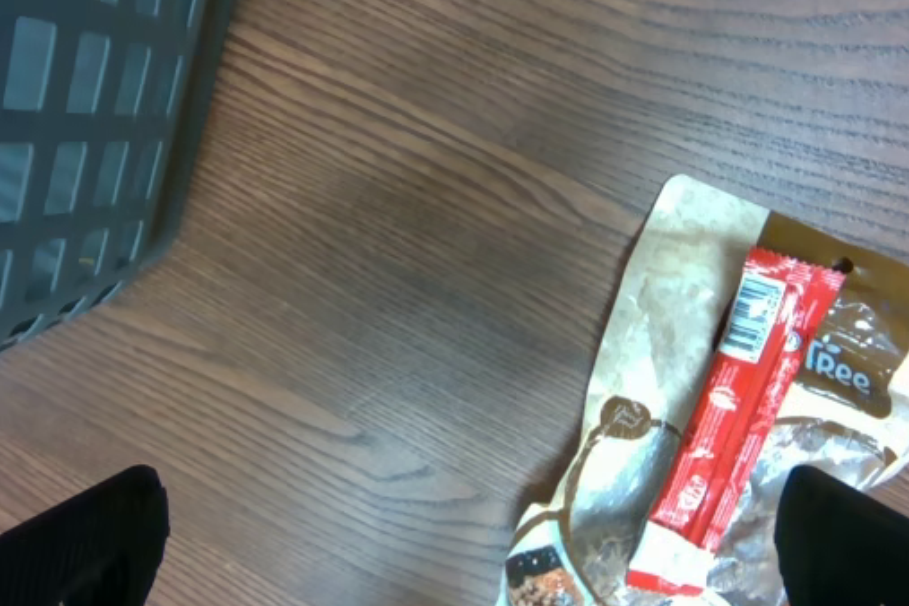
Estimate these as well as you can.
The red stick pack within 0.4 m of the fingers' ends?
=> yes
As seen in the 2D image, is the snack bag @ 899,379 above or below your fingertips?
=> above
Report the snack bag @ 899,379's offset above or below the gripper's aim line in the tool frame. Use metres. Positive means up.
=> -0.058
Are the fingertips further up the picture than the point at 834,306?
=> no
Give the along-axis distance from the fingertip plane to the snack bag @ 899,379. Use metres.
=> 0.120
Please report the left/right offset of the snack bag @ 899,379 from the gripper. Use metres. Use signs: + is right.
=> 0.174
